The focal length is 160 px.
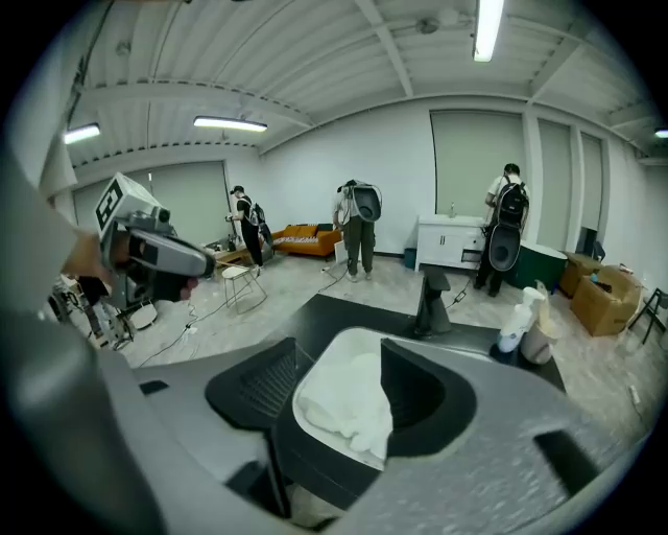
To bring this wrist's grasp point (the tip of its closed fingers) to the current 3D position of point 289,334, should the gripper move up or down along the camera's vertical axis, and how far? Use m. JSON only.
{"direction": "down", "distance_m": 0.164}

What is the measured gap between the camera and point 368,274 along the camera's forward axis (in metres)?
2.24

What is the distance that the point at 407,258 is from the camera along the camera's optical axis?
239.2cm

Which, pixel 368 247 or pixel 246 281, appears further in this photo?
pixel 246 281

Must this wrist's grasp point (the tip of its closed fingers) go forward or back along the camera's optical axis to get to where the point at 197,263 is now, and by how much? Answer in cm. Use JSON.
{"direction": "forward", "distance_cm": 3.8}

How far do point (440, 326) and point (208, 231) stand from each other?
443.6 centimetres

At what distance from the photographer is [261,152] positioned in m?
3.38

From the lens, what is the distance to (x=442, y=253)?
6.547ft

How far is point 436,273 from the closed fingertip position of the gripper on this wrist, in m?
0.32

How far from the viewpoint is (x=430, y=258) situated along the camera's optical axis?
6.926 feet

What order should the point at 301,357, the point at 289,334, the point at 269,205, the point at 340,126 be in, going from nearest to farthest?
the point at 301,357, the point at 289,334, the point at 340,126, the point at 269,205

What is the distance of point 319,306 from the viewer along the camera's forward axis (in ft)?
1.83

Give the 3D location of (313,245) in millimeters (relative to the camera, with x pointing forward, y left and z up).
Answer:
(3069, 445, 341)

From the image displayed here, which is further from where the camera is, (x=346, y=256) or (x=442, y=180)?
(x=346, y=256)

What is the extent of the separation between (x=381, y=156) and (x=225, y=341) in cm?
339.2

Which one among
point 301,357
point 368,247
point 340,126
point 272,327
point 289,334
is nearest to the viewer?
point 301,357

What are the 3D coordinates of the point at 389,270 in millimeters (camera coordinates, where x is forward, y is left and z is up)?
(2459, -863, -125)

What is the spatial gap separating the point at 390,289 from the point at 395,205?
4.956 ft

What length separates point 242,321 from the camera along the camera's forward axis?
1597 mm

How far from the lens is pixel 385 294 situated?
187.7cm

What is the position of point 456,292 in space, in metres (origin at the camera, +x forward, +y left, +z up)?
(1.654, -1.487, -0.368)

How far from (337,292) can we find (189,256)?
77.96 inches

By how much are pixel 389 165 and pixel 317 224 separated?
1.95m

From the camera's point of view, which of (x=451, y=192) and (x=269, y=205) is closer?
(x=451, y=192)

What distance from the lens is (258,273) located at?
9.319 feet

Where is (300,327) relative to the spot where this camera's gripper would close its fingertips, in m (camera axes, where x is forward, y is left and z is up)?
(0.356, 0.105, -0.150)

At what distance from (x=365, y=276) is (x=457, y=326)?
6.359 feet
